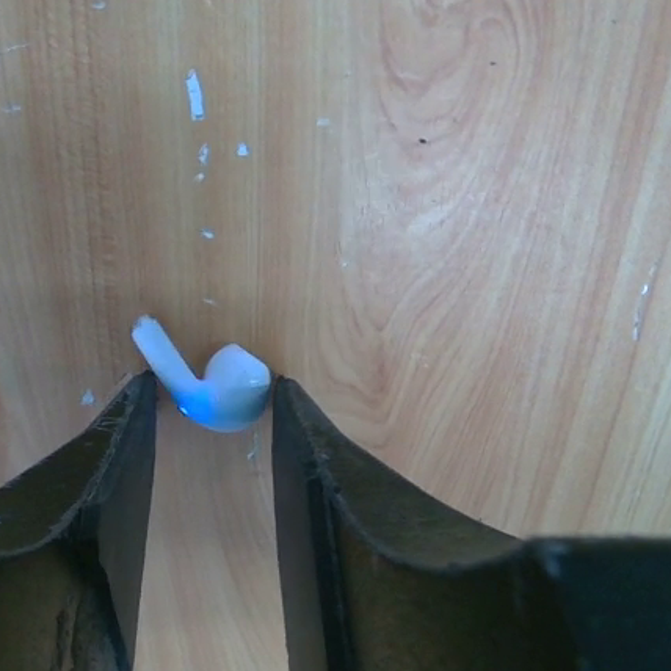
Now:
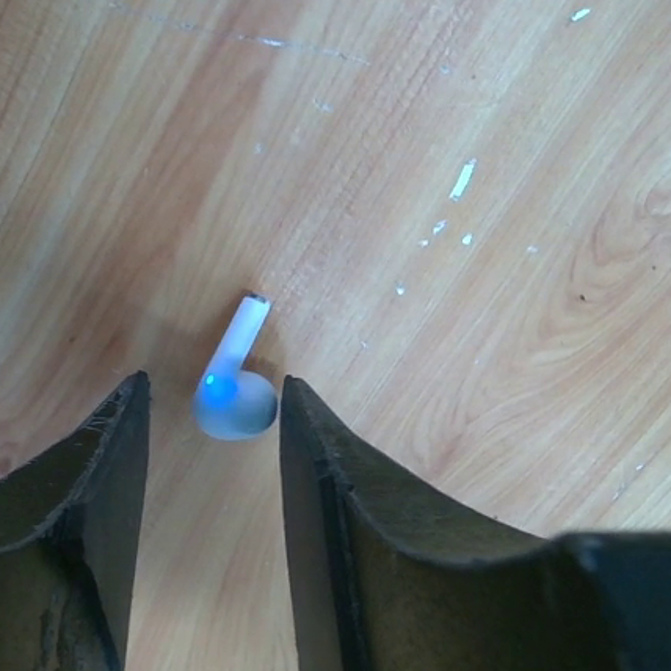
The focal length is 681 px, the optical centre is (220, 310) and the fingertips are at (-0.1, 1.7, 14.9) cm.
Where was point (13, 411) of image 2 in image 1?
out of view
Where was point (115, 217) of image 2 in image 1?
out of view
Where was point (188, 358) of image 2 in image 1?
[58, 383]
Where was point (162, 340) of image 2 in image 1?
[23, 380]
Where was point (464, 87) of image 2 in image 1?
[129, 7]
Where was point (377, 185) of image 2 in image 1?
[112, 148]
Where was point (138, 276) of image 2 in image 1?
out of view
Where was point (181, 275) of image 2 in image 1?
out of view
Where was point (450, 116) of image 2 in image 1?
[137, 44]
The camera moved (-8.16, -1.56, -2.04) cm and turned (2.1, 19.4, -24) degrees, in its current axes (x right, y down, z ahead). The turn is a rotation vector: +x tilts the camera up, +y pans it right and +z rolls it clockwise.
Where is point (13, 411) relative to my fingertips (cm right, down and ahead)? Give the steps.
Same point in image 1: out of view, so can't triangulate
Depth by eye: about 15.1 cm
Right of the camera = (x - centre x) * depth / focal length = (13 - 220) * 15.1 / 681 = -4.6 cm
Down from the camera = (y - centre y) * depth / focal length = (411 - 310) * 15.1 / 681 = 2.2 cm
Offset = (right, down, depth) - fingertips = (-4.6, 2.2, 15.1) - (-0.1, 1.7, 14.9) = (-4.5, 0.5, 0.2) cm
Between the fingers? maybe
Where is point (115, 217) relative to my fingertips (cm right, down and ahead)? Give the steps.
Same point in image 1: out of view, so can't triangulate
Depth by eye: about 13.7 cm
Right of the camera = (x - centre x) * depth / focal length = (115 - 220) * 13.7 / 681 = -2.1 cm
Down from the camera = (y - centre y) * depth / focal length = (217 - 310) * 13.7 / 681 = -1.9 cm
Offset = (right, down, depth) - fingertips = (-2.1, -1.9, 13.7) - (-0.1, 1.7, 14.9) = (-2.0, -3.6, -1.2) cm
Between the fingers? no
